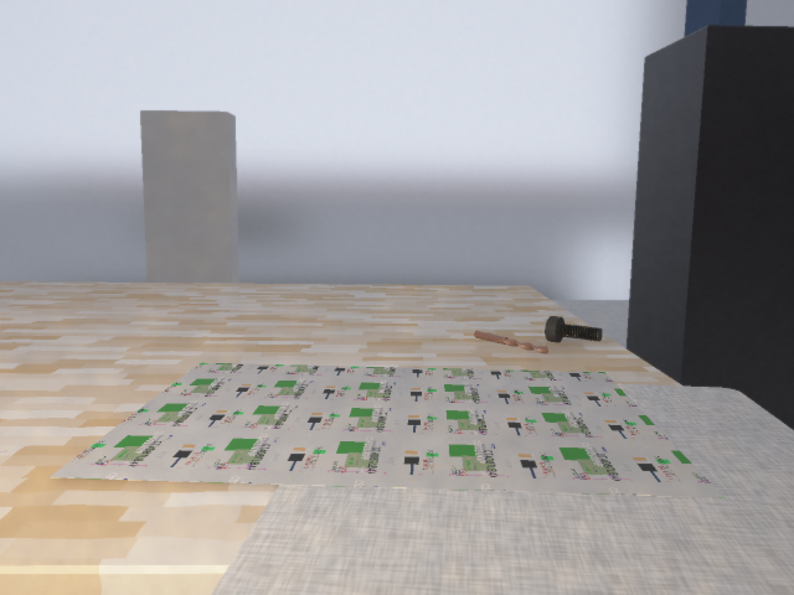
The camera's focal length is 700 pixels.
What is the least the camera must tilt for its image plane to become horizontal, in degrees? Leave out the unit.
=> 81
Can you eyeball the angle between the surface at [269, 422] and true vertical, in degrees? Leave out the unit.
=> 90
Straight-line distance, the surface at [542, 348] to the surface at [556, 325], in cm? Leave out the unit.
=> 4.2
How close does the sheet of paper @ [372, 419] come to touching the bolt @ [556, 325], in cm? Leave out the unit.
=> 8.3
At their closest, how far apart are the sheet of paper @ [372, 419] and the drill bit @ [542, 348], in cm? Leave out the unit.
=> 5.8
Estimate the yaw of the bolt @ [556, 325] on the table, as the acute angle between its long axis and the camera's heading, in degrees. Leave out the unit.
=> 56
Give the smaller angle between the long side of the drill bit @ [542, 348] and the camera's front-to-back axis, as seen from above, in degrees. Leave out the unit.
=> 40
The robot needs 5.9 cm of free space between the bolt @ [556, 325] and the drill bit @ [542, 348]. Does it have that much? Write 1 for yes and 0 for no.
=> 0
